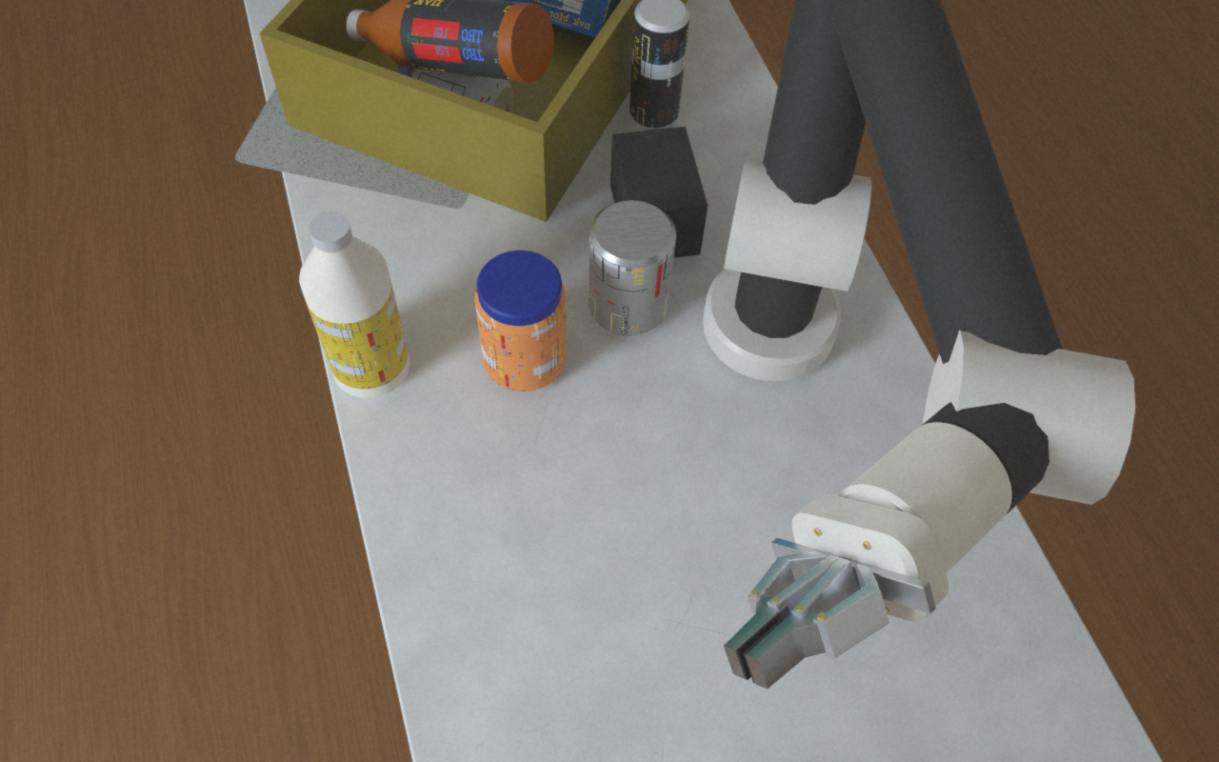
Which is farther away in this picture, the spot at column 970, row 326 or the can at column 630, row 267?

The can at column 630, row 267 is more distant.

Which is farther away in this picture, the spot at column 579, row 485 or the spot at column 137, row 178?

The spot at column 137, row 178 is more distant.

Which is farther away in this picture, the bottle at column 353, row 309 or the spot at column 274, row 0?

The spot at column 274, row 0 is more distant.

Which is farther away in this picture, the spot at column 814, row 516 or the jar at column 522, row 320?

The jar at column 522, row 320 is more distant.

From this vantage point, how far off is the spot at column 666, row 193?

I'd say 991 mm.

Could you estimate how far the spot at column 989, row 500 is from the camera?

That's 606 mm.

